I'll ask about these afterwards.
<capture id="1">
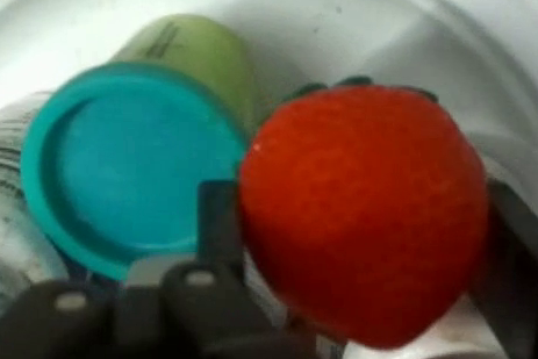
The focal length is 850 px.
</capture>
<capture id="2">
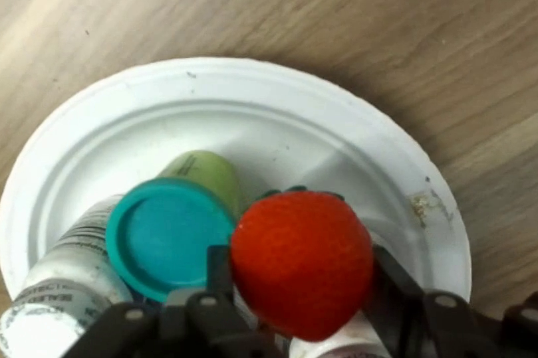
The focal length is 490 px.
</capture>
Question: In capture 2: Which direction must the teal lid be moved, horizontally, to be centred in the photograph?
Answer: Right

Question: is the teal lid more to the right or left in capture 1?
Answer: Left

